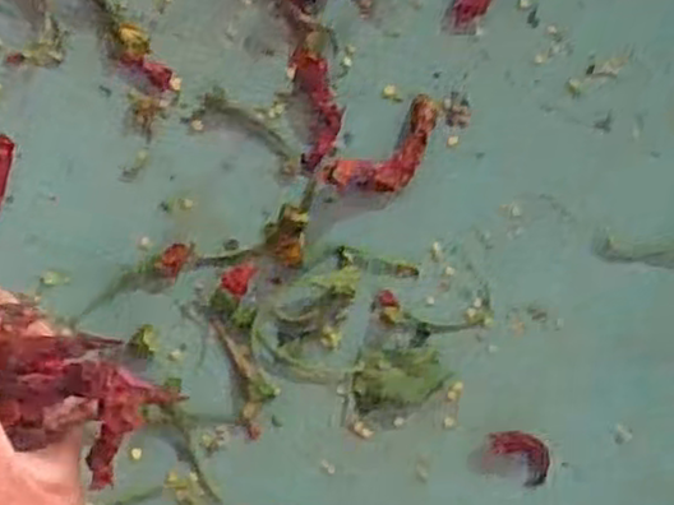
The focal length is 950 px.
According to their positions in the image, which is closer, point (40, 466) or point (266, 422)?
point (40, 466)

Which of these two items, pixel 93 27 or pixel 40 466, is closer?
pixel 40 466

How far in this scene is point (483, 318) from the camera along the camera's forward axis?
1.139 feet

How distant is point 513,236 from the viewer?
13.95 inches

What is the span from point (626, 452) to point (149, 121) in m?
0.21

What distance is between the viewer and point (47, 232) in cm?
32.6

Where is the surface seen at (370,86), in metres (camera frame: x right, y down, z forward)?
(0.012, -0.061, 0.349)

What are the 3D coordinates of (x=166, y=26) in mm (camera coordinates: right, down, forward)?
(-61, -81, 337)

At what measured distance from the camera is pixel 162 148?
0.33 m

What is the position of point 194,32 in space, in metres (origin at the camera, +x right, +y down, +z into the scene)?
(-0.051, -0.079, 0.339)

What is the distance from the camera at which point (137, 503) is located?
324 millimetres

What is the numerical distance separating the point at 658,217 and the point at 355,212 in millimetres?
116

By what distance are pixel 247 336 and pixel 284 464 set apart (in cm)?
4.7

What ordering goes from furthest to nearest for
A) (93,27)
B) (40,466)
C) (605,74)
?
1. (605,74)
2. (93,27)
3. (40,466)

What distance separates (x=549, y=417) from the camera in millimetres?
349

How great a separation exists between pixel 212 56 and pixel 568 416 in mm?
183

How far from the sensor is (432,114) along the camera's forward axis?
0.35 meters

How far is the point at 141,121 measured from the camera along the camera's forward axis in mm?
333

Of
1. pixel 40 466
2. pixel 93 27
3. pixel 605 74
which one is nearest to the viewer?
pixel 40 466

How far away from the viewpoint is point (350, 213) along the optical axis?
34.1 centimetres

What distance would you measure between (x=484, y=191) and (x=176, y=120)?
11.6cm

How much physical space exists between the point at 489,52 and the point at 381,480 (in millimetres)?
162
